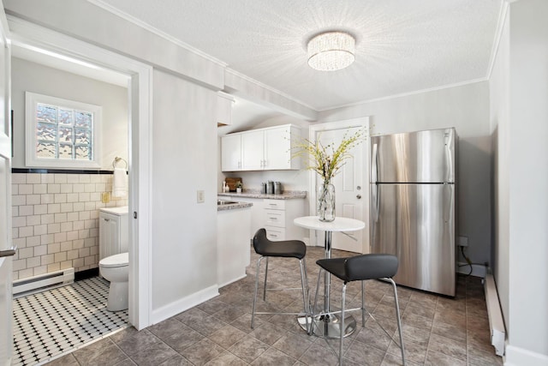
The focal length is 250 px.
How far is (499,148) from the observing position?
2113mm

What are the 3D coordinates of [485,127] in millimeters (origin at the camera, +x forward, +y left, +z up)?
(3064, -2542, 670)

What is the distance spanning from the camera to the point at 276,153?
462cm

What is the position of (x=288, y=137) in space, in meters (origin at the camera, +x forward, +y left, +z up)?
(4.48, -0.25, 0.80)

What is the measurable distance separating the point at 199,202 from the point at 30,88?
218 cm

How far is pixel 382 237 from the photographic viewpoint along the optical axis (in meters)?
2.84

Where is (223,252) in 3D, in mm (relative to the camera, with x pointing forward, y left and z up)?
(2824, 565, -770)

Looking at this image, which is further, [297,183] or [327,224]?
[297,183]

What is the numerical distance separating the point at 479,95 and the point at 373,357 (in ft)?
10.5

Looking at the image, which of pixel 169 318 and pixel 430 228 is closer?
pixel 169 318

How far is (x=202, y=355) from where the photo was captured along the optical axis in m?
1.70

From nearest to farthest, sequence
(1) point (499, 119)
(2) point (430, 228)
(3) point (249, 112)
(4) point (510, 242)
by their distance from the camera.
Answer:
(4) point (510, 242) → (1) point (499, 119) → (2) point (430, 228) → (3) point (249, 112)

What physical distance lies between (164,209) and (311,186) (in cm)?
282

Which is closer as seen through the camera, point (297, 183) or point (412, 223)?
point (412, 223)

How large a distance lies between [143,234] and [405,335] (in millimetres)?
2155

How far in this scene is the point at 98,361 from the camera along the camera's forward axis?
1633 millimetres

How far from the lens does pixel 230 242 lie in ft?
9.57

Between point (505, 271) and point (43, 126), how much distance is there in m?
4.40

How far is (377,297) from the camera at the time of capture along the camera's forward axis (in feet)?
8.36

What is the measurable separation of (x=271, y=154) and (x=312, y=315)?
3193 mm

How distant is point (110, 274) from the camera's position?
224cm

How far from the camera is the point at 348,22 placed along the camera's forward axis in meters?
1.92

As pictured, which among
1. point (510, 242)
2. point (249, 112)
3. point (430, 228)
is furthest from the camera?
point (249, 112)
